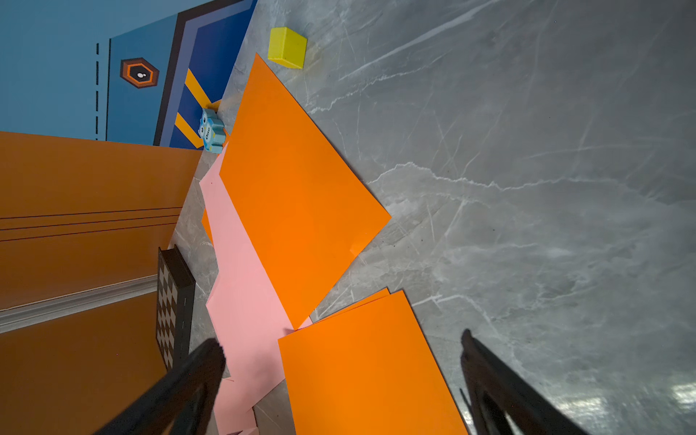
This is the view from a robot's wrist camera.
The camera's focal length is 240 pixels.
The vertical direction in the image that takes the gripper away from the yellow cube seen at (288, 42) is down.
The correct sideways move for the gripper to avoid the yellow cube seen at (288, 42) is to the right.
